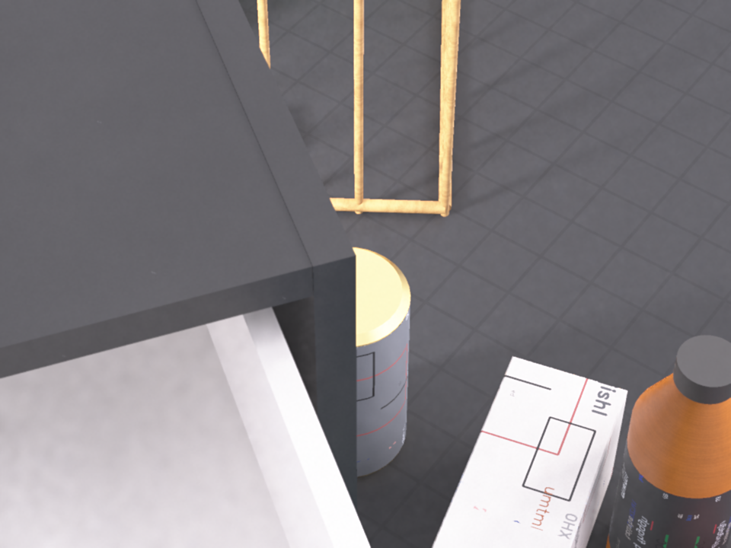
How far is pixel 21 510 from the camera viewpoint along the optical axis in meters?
0.500

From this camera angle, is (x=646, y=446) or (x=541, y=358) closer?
(x=646, y=446)

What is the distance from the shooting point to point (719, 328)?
1034mm

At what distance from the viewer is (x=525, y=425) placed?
89.3 cm

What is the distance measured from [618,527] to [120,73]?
1.599 ft

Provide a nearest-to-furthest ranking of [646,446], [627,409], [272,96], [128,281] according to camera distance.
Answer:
[128,281], [272,96], [646,446], [627,409]

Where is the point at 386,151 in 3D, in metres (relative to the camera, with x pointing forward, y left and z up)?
(1.128, -0.013, 0.078)

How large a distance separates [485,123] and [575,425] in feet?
1.004

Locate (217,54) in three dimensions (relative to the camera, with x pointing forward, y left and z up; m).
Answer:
(0.494, 0.041, 0.061)

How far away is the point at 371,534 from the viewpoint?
0.941 meters

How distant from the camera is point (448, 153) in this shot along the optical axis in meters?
1.050

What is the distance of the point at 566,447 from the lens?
884 mm

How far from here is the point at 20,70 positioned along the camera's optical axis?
1.606 feet

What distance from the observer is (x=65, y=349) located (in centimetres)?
43.4

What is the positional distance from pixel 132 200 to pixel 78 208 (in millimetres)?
14

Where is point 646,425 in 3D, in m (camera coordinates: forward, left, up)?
(0.835, -0.132, -0.071)

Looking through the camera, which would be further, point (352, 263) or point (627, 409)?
point (627, 409)

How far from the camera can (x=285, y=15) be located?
3.980 feet

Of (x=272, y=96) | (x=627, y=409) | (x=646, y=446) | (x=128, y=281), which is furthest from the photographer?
(x=627, y=409)

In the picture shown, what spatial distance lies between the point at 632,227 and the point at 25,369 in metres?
0.697

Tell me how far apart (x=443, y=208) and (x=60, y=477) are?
601mm

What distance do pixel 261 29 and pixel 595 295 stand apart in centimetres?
25.2

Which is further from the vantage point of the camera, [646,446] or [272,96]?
[646,446]
